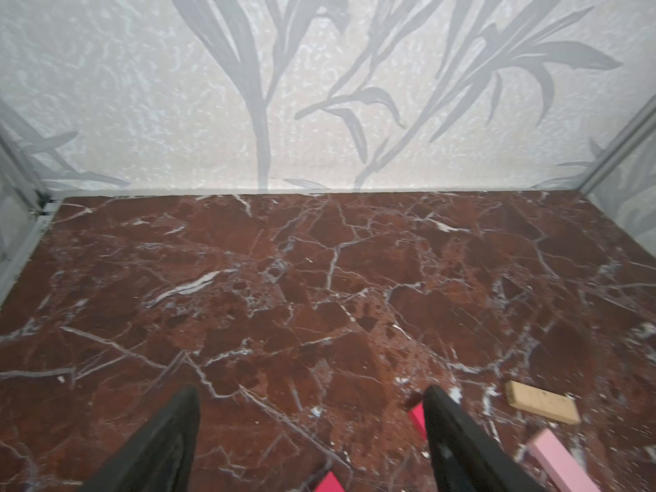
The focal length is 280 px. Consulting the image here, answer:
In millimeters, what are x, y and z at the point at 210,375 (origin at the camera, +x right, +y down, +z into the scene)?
(-138, 141, 314)

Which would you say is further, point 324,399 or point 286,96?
point 286,96

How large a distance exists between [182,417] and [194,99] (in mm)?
463

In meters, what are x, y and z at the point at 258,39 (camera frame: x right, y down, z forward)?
(-0.101, -0.278, 0.391)

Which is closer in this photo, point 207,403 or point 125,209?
point 207,403

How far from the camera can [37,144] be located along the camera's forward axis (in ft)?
1.352

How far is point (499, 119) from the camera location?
1.886ft

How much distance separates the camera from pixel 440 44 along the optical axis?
0.452m

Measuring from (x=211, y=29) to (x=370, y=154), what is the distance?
1.081 feet

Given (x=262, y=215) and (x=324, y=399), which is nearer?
(x=324, y=399)

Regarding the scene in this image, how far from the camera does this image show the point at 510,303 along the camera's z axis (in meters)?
0.457

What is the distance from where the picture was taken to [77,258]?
1.237ft

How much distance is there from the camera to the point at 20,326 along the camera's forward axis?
310mm

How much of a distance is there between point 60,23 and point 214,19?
188 mm

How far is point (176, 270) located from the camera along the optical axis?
39.1cm

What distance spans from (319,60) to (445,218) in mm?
358

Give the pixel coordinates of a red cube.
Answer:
(417,419)

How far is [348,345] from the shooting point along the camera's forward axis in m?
0.367
